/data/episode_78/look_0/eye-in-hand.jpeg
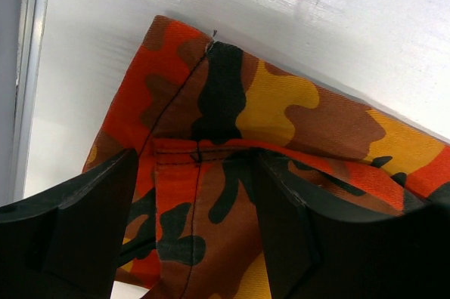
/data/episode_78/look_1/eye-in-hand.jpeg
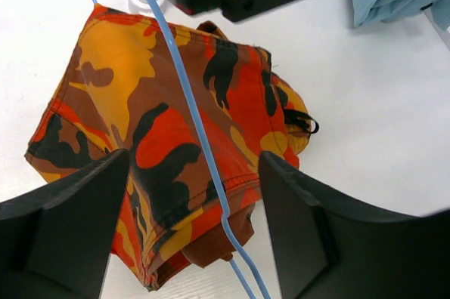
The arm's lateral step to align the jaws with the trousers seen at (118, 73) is 6cm left.
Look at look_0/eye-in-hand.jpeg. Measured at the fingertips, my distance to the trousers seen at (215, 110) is 3cm.
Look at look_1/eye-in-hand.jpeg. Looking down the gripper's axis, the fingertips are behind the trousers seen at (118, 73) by 10cm.
